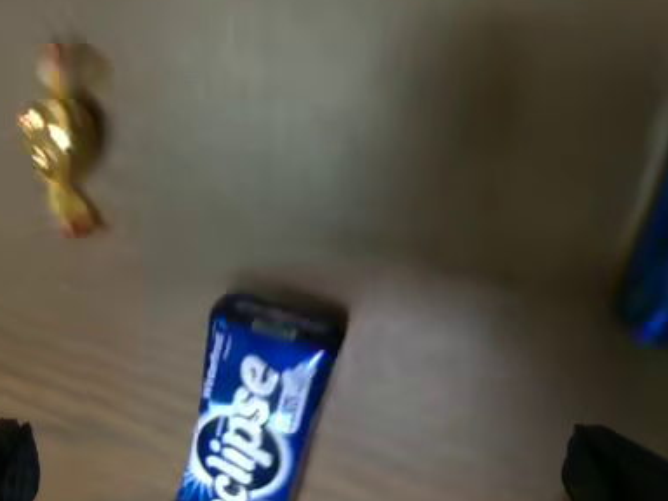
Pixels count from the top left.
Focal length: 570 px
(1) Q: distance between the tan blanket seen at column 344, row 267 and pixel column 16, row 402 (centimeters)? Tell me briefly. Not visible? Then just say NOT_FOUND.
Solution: NOT_FOUND
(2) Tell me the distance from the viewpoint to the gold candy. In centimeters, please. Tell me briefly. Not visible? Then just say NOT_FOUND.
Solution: Somewhere near 16.6 cm.
